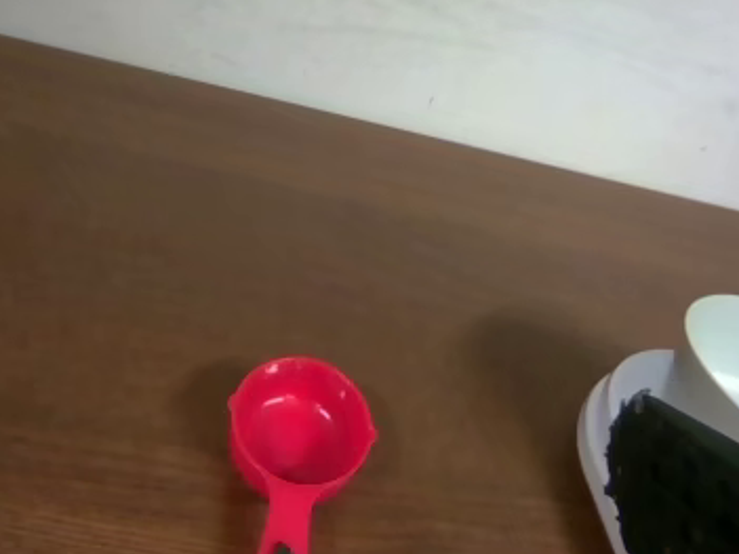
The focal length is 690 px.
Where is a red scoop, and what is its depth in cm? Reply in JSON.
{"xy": [306, 434], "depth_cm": 29.7}
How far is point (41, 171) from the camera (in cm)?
43.4
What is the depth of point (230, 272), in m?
0.393
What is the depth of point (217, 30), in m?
0.601
